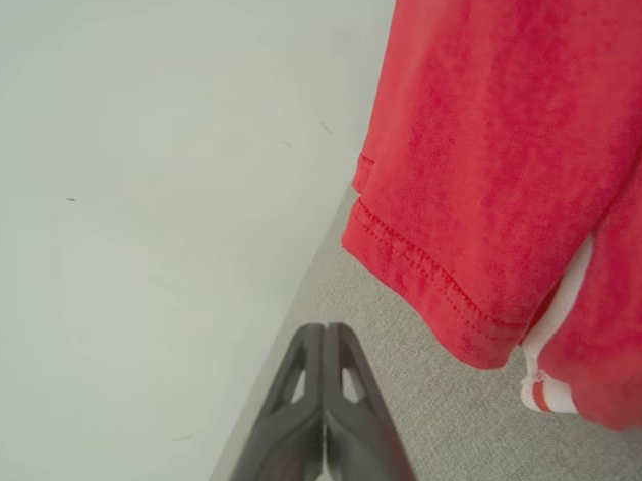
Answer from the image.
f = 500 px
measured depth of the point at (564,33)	12.8 centimetres.
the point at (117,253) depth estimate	63.8 centimetres.
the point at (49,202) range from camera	59.6 centimetres.
